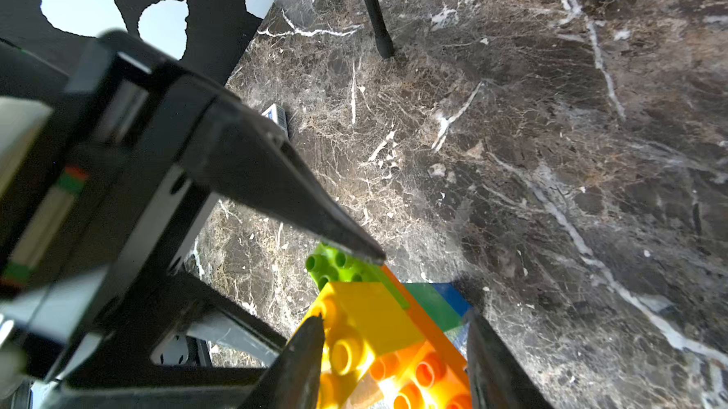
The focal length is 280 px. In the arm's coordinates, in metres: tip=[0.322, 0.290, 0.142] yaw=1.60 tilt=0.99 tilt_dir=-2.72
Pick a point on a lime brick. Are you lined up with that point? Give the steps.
Lime brick: at (336, 265)
Spot straight below the gripper: (423, 324)
Gap right in the picture ≈ -0.049 m
Gap up in the picture ≈ 0.024 m
Picture right, in the arm's axes = (cos(yaw), sin(yaw)) = (cos(1.60), sin(1.60)) = (-0.029, 1.000)
Picture up, in the arm's axes = (-sin(yaw), cos(yaw)) = (-1.000, -0.029)
Move = gap right × picture right + gap up × picture up = -0.049 × (-0.029, 1.000) + 0.024 × (-1.000, -0.029) = (-0.023, -0.050) m
New position = tip + move = (0.322, 0.290) + (-0.023, -0.050) = (0.299, 0.240) m
Distance to move = √((-0.023)² + (-0.050)²) = 0.055 m
Lined up (within 0.02 m)? 0.055 ≥ 0.02, so no
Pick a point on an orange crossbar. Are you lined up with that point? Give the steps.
Orange crossbar: at (425, 378)
Spot straight below the gripper: (423, 324)
Gap right in the picture ≈ 0.000 m
Gap up in the picture ≈ -0.018 m
Picture right, in the arm's axes = (cos(yaw), sin(yaw)) = (cos(1.60), sin(1.60)) = (-0.029, 1.000)
Picture up, in the arm's axes = (-sin(yaw), cos(yaw)) = (-1.000, -0.029)
Move = gap right × picture right + gap up × picture up = 0.000 × (-0.029, 1.000) + (-0.018) × (-1.000, -0.029) = (0.018, 0.001) m
New position = tip + move = (0.322, 0.290) + (0.018, 0.001) = (0.340, 0.291) m
Distance to move = √(0.018² + 0.001²) = 0.018 m
Lined up (within 0.02 m)? 0.018 < 0.02, so yes
